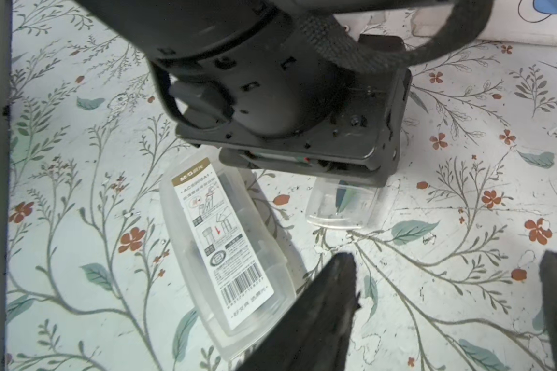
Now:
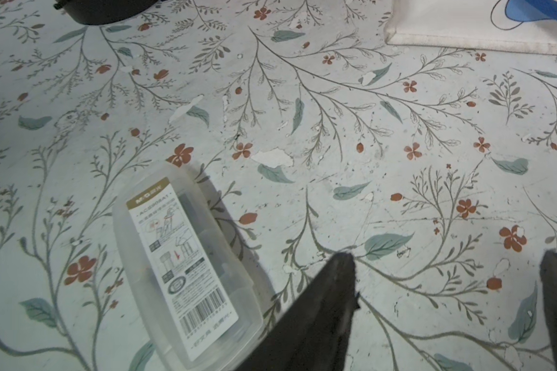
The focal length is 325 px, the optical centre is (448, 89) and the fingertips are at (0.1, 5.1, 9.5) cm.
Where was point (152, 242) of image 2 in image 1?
[195, 217]
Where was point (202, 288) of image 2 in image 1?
[240, 262]
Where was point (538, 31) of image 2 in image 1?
out of view
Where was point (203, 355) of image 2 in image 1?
[242, 325]
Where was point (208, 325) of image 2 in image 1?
[247, 297]
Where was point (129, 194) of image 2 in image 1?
[174, 172]
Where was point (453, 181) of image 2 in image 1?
[479, 172]
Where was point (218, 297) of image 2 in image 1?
[255, 271]
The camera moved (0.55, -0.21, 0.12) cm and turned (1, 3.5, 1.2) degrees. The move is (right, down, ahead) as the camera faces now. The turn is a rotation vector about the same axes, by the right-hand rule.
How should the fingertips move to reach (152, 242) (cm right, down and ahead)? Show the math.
Match in image 1: (195, 217)
Lens distortion: small, but non-square pixels can throw off triangulation
Estimated depth ≈ 19.4 cm
Right of the camera ≈ -17.7 cm
Down from the camera ≈ 8.6 cm
Offset = (right, down, depth) - fingertips = (-17.7, 8.6, 19.4) - (0.1, 5.1, 9.5) = (-17.8, 3.5, 9.9) cm
Between the fingers? no
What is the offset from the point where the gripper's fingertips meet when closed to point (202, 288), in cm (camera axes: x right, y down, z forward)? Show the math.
Match in image 1: (240, 262)
Lens distortion: small
With the camera's turn undone = (240, 262) rotated by (-1, -3.5, -1.2) degrees = (213, 282)
Shift in x = 213 - 202 = 11 px
Pixels from centre = 213 - 448 = -235 px
Depth = (focal length · move right - pixels from centre · move ahead) / shift = (325 · 0.55 - (-235) · 0.12) / 11 = (178.75 - (-28.2)) / 11 = 206.95 / 11 = 18.8 cm
Right of the camera ≈ -14.3 cm
Down from the camera ≈ 10.8 cm
Offset = (right, down, depth) - fingertips = (-14.3, 10.8, 18.8) - (0.1, 5.1, 9.5) = (-14.4, 5.7, 9.3) cm
Between the fingers? no
